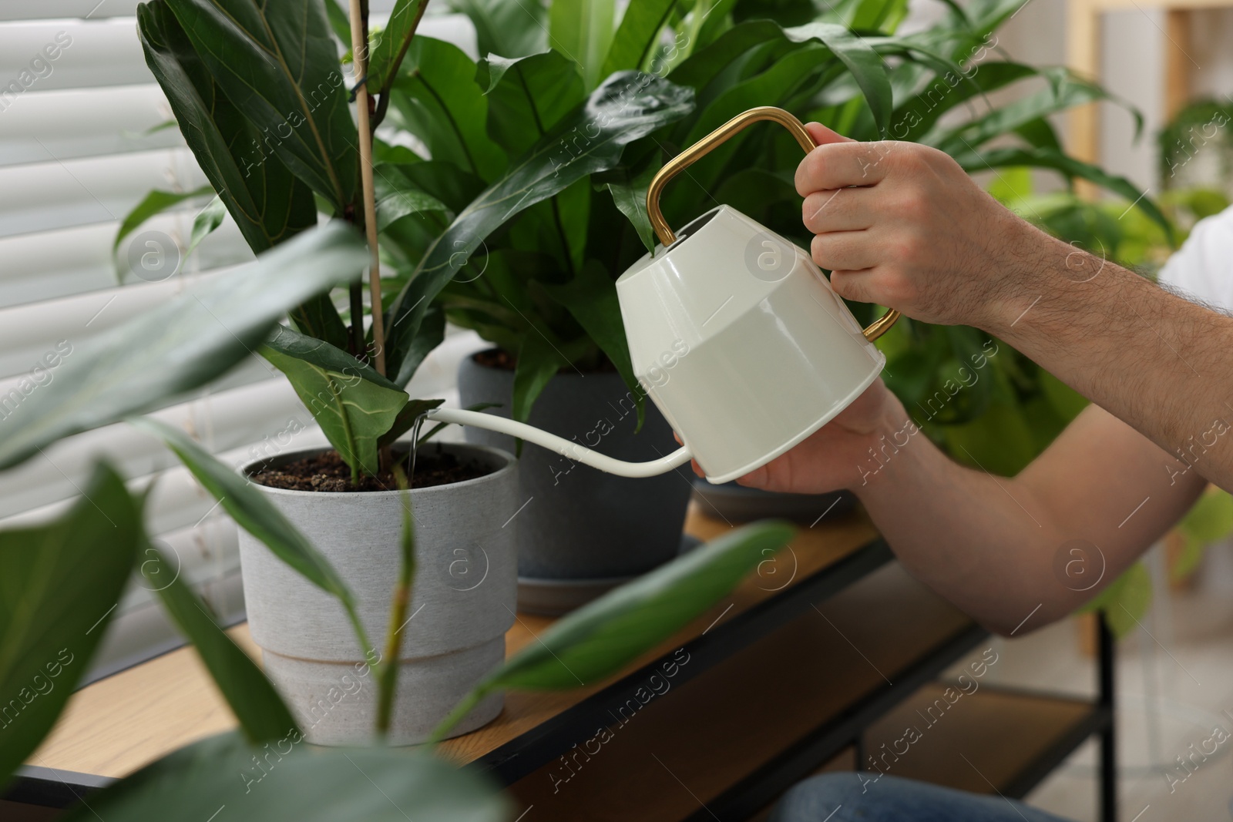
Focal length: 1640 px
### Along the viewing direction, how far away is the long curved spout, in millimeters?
941 mm.

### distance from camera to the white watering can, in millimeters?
860 mm.

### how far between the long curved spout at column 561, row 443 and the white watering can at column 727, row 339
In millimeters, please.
133 mm.

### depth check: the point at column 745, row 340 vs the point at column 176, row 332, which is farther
The point at column 745, row 340.

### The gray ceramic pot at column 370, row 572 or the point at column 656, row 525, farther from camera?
The point at column 656, row 525.

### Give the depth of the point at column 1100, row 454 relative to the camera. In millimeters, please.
1323 mm.

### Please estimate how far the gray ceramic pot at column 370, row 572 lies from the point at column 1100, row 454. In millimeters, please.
675 mm.

